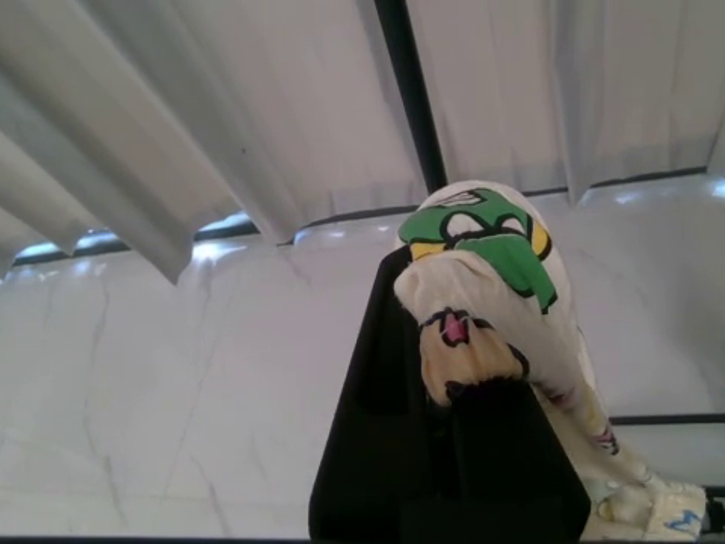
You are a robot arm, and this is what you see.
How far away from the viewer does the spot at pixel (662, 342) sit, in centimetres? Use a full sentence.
From the lens, the spot at pixel (662, 342) is about 111cm away.
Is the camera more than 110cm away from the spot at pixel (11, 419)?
yes
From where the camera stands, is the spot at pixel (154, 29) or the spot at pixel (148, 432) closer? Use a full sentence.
Between the spot at pixel (154, 29) and the spot at pixel (148, 432), the one that comes first in depth is the spot at pixel (154, 29).
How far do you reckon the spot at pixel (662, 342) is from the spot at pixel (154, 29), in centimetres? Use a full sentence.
A straight line from the spot at pixel (662, 342) to the spot at pixel (154, 29) would be 137cm long.
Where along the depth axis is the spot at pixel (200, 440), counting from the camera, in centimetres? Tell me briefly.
The spot at pixel (200, 440) sits 137cm from the camera.
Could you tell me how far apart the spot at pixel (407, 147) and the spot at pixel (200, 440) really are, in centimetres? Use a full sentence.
The estimated distance from the spot at pixel (200, 440) to the spot at pixel (407, 147) is 101cm.
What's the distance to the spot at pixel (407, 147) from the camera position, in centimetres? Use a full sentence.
The distance from the camera to the spot at pixel (407, 147) is 140cm.
